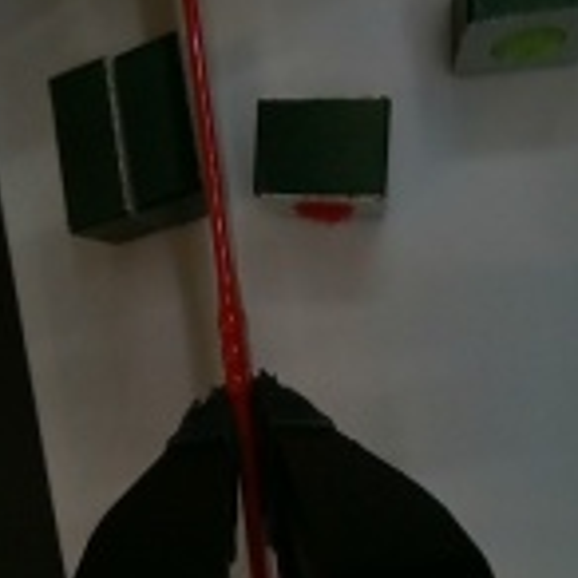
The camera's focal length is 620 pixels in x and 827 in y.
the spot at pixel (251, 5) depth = 21 cm
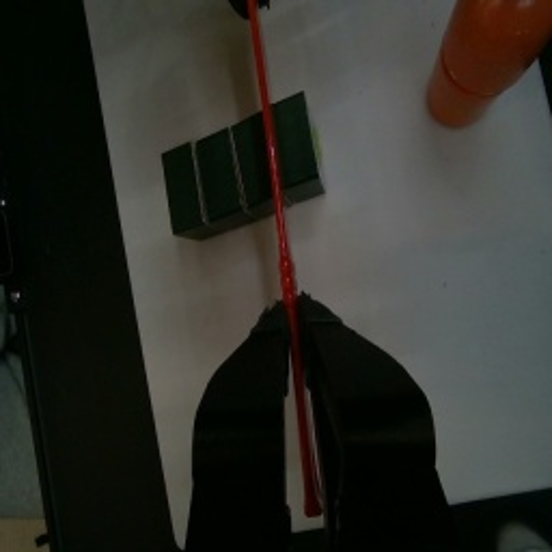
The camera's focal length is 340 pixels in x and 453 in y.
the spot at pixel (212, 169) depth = 19 cm
